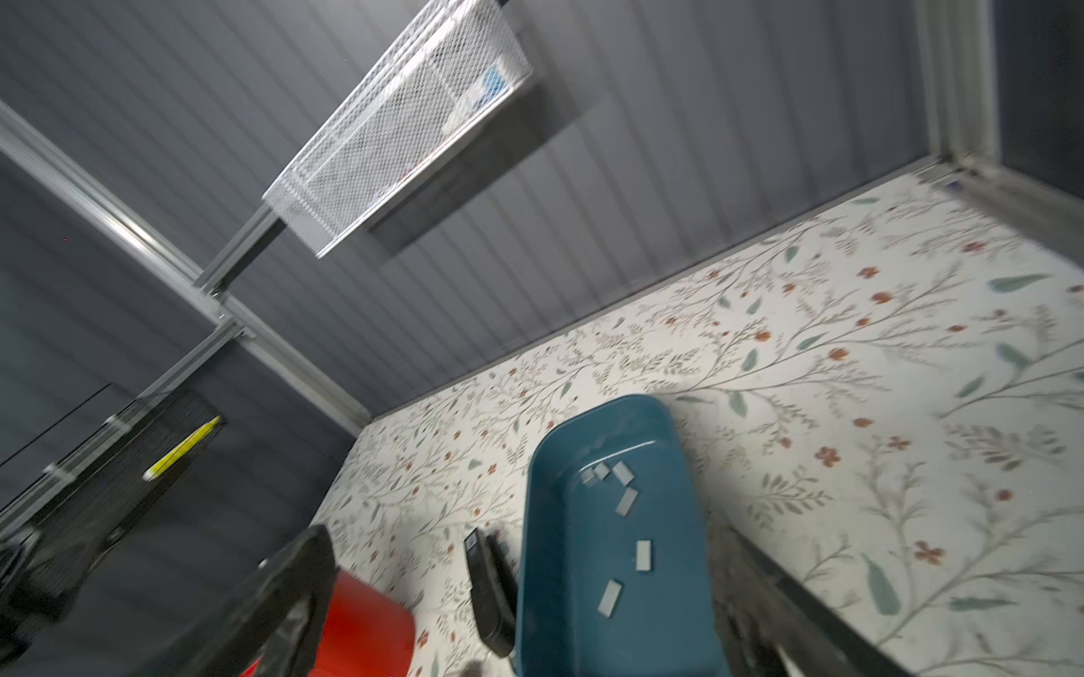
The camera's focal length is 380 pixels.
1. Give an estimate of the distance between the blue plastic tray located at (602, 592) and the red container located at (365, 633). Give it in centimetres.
25.9 centimetres
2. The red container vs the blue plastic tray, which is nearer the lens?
the blue plastic tray
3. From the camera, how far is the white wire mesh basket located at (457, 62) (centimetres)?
41.6 centimetres
